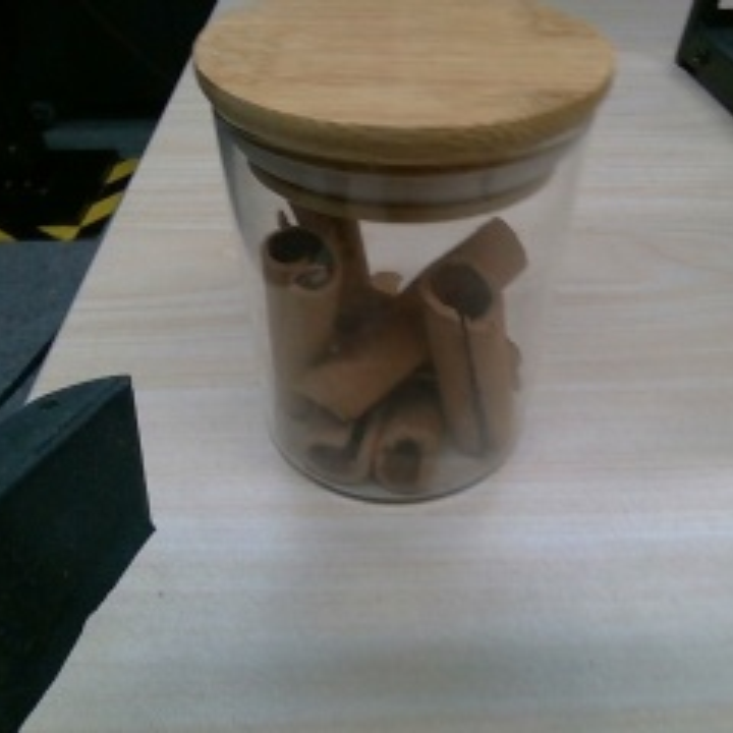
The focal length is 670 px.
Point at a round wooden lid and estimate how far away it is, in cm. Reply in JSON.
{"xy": [419, 83], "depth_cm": 9.8}
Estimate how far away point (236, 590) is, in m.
0.14
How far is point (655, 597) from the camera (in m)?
0.14
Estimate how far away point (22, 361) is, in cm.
108.9
